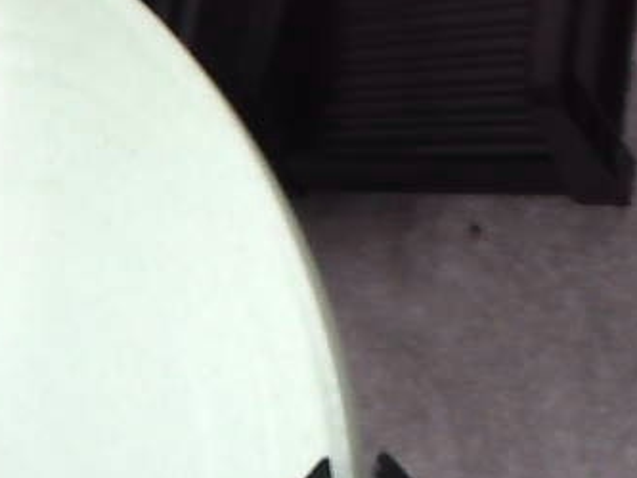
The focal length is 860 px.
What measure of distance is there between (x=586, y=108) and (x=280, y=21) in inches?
5.18

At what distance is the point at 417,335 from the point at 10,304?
0.14 meters

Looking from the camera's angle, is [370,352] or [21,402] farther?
[370,352]

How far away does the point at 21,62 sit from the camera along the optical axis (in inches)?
6.47

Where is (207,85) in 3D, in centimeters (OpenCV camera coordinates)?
(-1.7, -2.4, 13.9)

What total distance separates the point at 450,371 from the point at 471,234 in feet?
0.15

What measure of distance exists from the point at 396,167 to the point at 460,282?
0.04 meters

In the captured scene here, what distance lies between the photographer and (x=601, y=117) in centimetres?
22.6

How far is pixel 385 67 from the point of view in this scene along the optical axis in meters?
0.31

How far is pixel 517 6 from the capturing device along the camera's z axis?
29.0 cm

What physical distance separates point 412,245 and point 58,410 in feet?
0.50

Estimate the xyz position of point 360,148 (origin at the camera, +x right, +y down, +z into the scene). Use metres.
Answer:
(0.014, -0.031, 0.295)

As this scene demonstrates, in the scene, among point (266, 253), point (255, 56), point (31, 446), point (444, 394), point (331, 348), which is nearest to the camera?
point (331, 348)

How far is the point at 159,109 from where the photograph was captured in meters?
0.15

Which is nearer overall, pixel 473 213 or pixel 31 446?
pixel 31 446

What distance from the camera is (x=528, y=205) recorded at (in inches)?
10.85

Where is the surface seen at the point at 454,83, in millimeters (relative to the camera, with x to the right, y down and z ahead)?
(46, -52, 294)

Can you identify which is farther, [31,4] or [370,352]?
[370,352]

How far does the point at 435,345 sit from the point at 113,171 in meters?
0.15

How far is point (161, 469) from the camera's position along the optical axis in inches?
6.18

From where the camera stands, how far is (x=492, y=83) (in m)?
0.29

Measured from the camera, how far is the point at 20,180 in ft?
0.56

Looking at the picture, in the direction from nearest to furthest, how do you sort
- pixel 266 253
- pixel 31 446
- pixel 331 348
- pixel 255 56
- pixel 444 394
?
pixel 331 348
pixel 266 253
pixel 31 446
pixel 444 394
pixel 255 56
